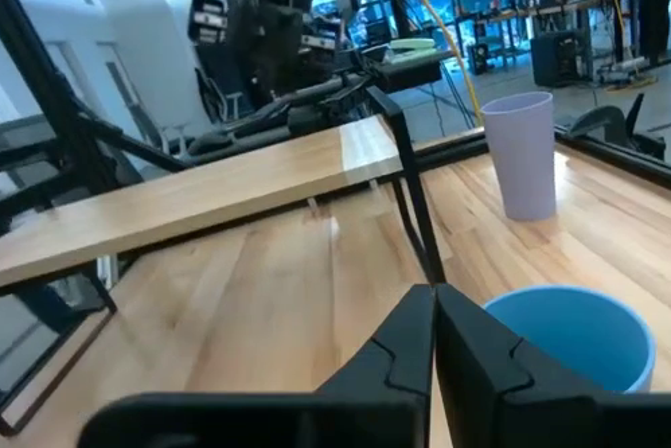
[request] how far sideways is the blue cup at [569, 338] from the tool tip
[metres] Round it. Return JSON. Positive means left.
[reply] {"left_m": -0.08}
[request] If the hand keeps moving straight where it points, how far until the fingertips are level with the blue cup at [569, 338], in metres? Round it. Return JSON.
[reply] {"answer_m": 0.09}
